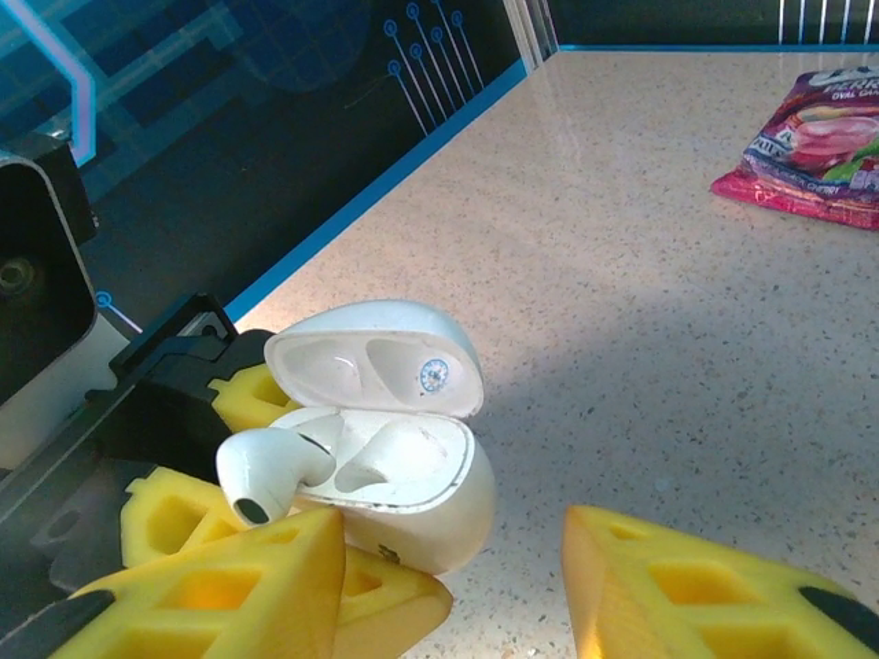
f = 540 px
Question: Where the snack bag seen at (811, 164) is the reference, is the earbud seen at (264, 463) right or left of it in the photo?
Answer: Left.

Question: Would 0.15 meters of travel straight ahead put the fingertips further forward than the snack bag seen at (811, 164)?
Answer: No.

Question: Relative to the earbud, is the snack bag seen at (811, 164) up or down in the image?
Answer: Up.

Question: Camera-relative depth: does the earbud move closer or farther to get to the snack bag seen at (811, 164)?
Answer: Farther.

